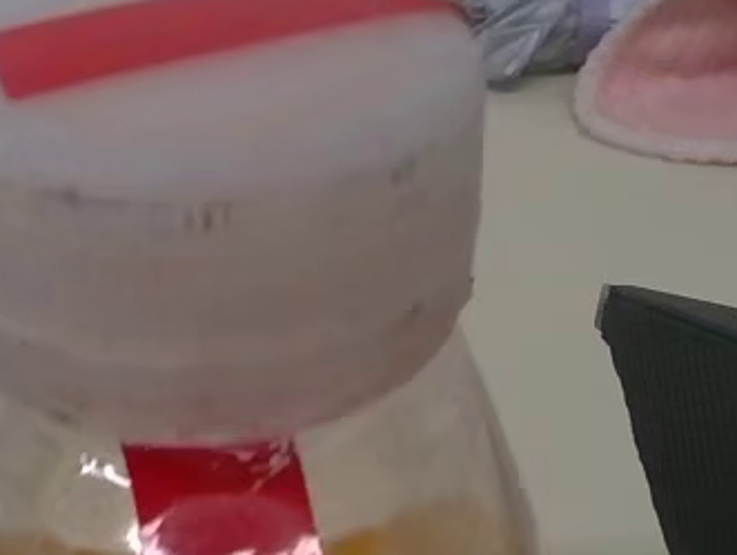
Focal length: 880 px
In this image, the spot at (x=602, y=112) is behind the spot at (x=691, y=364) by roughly 309 mm.
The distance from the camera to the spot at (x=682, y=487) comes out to 91 mm.
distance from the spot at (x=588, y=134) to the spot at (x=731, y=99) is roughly 65 mm
